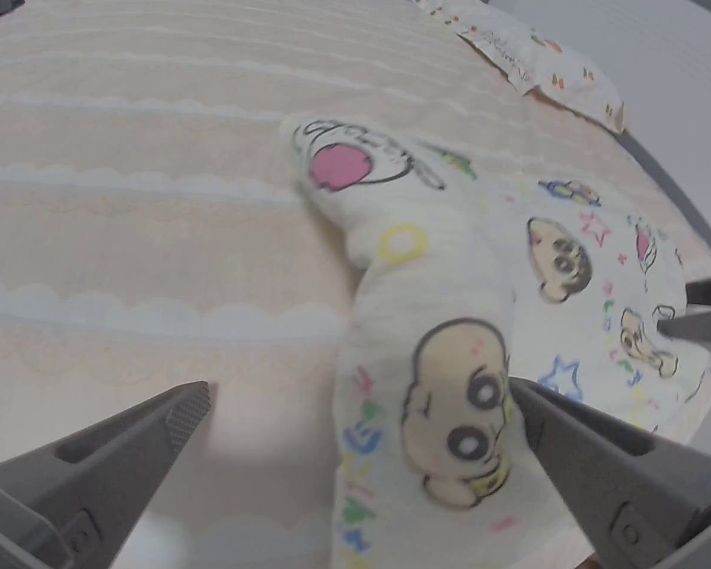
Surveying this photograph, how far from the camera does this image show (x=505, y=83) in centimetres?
43.4

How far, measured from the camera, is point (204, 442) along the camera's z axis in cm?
9.1

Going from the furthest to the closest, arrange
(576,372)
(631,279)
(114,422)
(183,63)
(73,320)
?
(183,63) → (631,279) → (576,372) → (73,320) → (114,422)

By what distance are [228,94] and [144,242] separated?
0.468ft

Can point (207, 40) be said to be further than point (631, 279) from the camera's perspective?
Yes

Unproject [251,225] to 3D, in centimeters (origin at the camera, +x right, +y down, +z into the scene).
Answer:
(-5.0, -2.7, 14.1)

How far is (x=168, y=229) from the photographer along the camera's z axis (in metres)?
0.125

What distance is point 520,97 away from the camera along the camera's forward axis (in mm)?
413

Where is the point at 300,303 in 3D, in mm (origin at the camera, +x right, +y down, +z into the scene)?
(-23, 8, 129)

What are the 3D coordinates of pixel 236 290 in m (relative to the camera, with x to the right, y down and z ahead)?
(-0.049, 0.003, 0.122)

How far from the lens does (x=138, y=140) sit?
0.144 meters

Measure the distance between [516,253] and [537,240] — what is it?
18 millimetres

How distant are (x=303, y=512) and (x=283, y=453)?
0.021m

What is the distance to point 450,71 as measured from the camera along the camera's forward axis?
373 millimetres

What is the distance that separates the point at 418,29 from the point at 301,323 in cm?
65.9

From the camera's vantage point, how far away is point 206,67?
0.202 m

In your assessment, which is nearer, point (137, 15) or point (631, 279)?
point (631, 279)

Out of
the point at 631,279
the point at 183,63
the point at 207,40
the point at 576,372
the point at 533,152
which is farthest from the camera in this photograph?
the point at 533,152

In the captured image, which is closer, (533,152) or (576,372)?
(576,372)

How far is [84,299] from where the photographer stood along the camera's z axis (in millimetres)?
97

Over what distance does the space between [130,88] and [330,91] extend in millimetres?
164

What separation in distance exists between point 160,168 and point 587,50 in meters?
1.078

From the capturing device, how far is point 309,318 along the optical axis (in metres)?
0.127
